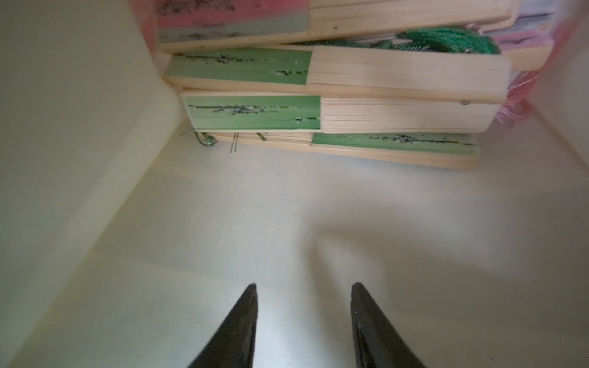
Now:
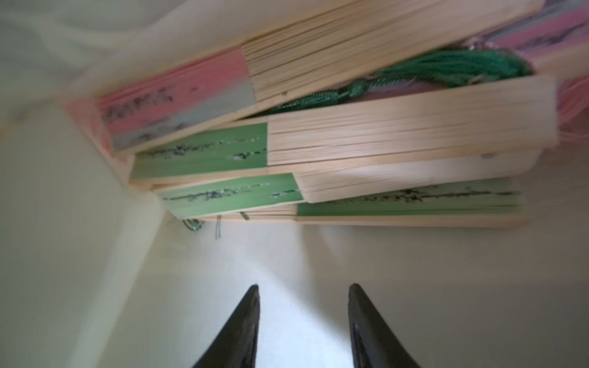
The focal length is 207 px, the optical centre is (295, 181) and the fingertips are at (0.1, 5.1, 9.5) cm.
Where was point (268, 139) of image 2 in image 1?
[311, 63]
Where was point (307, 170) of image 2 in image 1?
[339, 93]
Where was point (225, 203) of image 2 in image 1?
[249, 120]
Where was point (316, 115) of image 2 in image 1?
[353, 52]
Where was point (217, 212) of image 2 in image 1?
[237, 130]
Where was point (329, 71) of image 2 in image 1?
[372, 21]
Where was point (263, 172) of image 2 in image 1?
[300, 89]
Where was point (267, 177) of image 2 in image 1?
[298, 99]
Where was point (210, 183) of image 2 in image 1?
[242, 96]
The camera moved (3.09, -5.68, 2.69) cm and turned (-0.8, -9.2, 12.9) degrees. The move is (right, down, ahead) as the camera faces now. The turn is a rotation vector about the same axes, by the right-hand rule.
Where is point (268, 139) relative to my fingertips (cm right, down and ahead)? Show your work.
Same point in image 1: (311, 63)
Lens distortion: small, but non-square pixels can throw off triangulation
Depth ≈ 11.2 cm
Right of the camera ≈ -1.5 cm
Down from the camera ≈ -2.1 cm
Offset = (right, down, depth) − fingertips = (-1.5, -2.1, 11.2) − (0.1, 5.1, 9.5) = (-1.6, -7.2, 1.7) cm
Would closing now pinch that exact spot? no
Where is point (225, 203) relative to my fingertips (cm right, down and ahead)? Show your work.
Same point in image 1: (249, 120)
Lens distortion: small
Without the rotation = (249, 120) rotated by (0.8, 9.2, -12.9) degrees = (270, 126)
Shift in y = 126 − 203 = -77 px
Pixels from centre = 126 − 181 = -55 px
Depth = (focal length × move down − pixels from centre × move ahead) / shift = (207 × (-5.68) − (-55) × 2.69) / (-77) = (-1175.76 − (-147.95)) / (-77) = -1027.81 / (-77) = 13.3 cm
Right of the camera = (x − centre x) × depth / focal length = (225 − 295) × 13.3 / 207 = -4.5 cm
Down from the camera = (y − centre y) × depth / focal length = (203 − 181) × 13.3 / 207 = 1.4 cm
Offset = (right, down, depth) − fingertips = (-4.5, 1.4, 13.3) − (0.1, 5.1, 9.5) = (-4.6, -3.7, 3.8) cm
Would closing now pinch that exact spot? no
